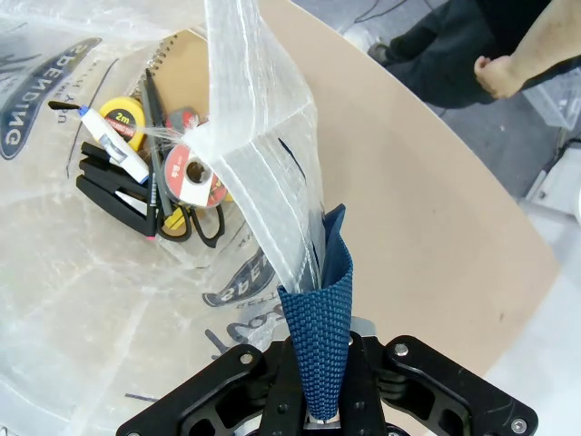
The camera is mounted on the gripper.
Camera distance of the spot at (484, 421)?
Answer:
6.2 centimeters
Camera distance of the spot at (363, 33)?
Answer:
114.0 centimeters
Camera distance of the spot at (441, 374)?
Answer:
8.2 centimeters
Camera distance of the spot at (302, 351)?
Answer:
8.8 centimeters
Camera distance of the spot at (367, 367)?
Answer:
9.3 centimeters
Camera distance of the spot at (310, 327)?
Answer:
8.8 centimeters
